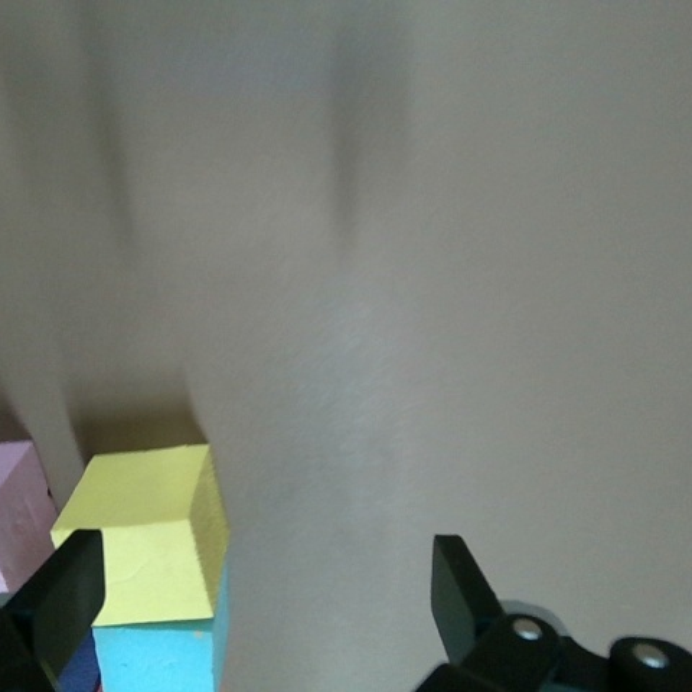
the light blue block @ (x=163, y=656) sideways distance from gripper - 5.9 centimeters to the left
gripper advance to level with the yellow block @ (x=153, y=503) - 8.8 centimeters
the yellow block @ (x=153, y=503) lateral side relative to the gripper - Left
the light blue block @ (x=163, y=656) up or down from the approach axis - Down
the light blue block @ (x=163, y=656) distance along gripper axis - 10.0 centimeters
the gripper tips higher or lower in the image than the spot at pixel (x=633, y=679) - Higher
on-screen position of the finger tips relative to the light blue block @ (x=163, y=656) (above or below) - Above
